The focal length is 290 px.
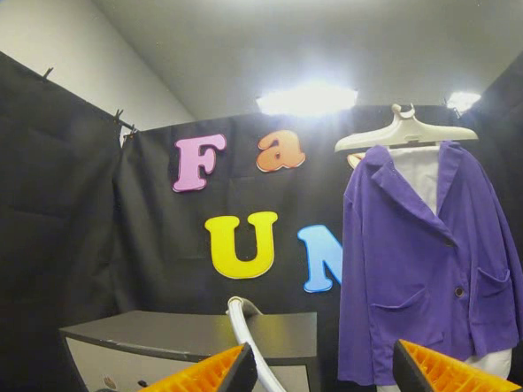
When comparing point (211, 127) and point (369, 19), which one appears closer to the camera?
point (211, 127)

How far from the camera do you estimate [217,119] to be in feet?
4.734

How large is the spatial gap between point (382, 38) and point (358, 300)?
103.19 inches

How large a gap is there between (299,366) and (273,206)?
946 millimetres

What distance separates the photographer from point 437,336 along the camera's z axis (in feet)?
1.382

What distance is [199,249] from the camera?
3.910 ft

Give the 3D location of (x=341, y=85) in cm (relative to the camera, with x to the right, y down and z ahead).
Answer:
(85.0, -149.2, 304.8)

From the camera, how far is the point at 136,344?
390 millimetres

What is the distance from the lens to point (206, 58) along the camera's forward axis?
2.465m

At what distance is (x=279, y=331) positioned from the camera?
1.533ft

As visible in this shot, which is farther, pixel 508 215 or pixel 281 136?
pixel 281 136

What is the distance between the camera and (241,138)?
1.390 metres

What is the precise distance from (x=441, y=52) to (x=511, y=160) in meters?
2.046

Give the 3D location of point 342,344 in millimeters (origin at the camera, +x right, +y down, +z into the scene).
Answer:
(156, 351, 506)

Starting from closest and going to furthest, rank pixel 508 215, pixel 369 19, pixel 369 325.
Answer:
pixel 369 325 < pixel 508 215 < pixel 369 19

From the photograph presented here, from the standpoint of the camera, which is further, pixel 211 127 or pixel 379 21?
pixel 379 21

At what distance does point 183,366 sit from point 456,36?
3061mm

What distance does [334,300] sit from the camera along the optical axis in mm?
1007

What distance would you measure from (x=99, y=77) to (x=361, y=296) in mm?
2115

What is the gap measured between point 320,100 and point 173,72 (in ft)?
6.027

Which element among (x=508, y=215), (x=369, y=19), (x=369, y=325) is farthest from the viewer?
(x=369, y=19)

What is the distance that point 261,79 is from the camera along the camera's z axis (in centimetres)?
294.7

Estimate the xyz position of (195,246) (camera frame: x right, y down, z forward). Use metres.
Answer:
(-0.284, 0.237, 1.197)
